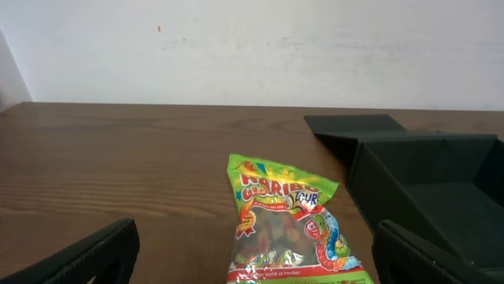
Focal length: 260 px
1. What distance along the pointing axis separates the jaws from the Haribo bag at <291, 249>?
In the pointing direction, the distance still to close between the jaws and the Haribo bag at <291, 249> is 10.8 centimeters.
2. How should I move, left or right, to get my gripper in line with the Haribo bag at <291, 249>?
Relative to the end effector, the Haribo bag at <291, 249> falls on the right.
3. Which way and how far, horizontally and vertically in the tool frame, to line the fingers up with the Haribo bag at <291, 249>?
In the gripper's own frame, pointing the fingers straight at the Haribo bag at <291, 249> calls for a shift of 3.8 centimeters to the right and 13.3 centimeters down.
